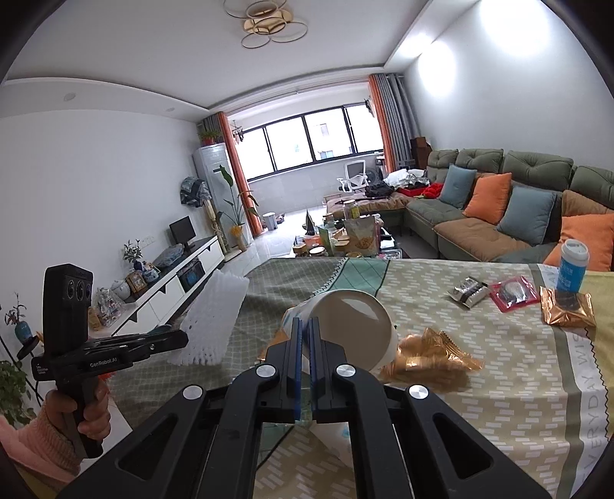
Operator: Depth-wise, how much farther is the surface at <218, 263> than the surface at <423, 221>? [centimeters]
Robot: 113 cm
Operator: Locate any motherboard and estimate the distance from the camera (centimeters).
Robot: I'd need a view that shows the motherboard, and this one doesn't.
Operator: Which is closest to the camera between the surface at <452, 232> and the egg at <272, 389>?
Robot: No egg in view, so I can't say.
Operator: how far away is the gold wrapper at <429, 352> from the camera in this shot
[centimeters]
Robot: 19 cm
